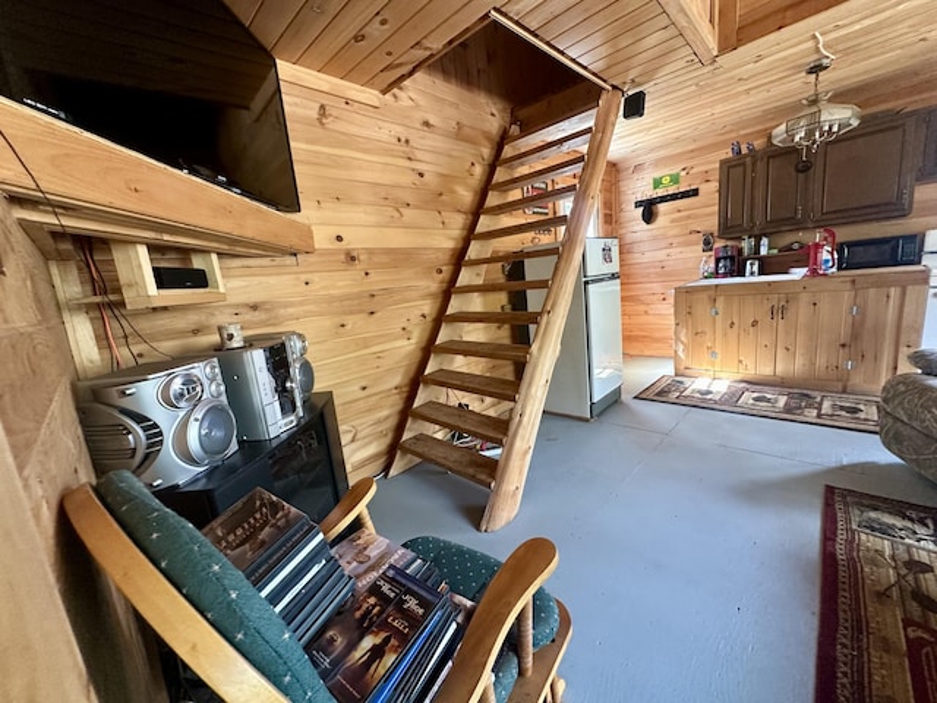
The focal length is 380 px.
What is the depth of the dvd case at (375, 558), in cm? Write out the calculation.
Edge pixels: (355, 587), (411, 552)
Physical size ≈ 17.5 cm
Size in pixels = sqrt((411 - 355)^2 + (587 - 552)^2) = 66 px
Distance from the camera = focal length * physical size / size in pixels = 380 * 17.5 / 66 = 100.8 cm
